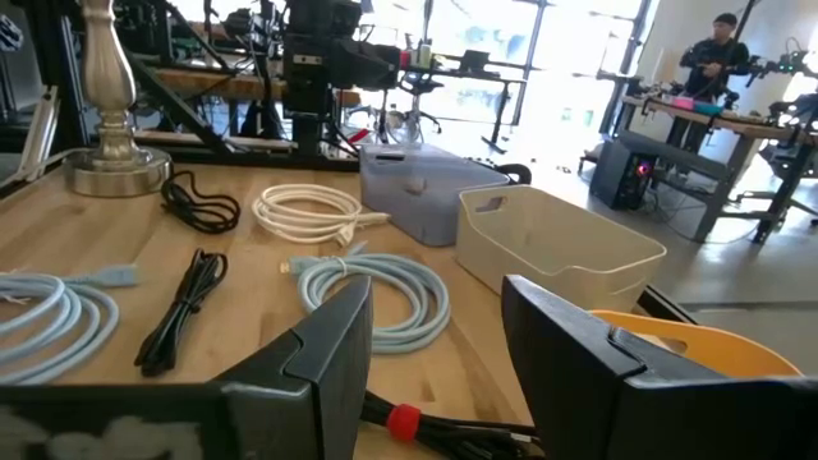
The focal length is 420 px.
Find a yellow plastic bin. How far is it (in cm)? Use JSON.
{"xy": [529, 235], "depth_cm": 55.3}
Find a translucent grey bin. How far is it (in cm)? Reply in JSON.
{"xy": [416, 173], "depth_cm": 65.5}
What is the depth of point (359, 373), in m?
0.087
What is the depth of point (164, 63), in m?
1.725
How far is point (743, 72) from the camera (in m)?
3.304
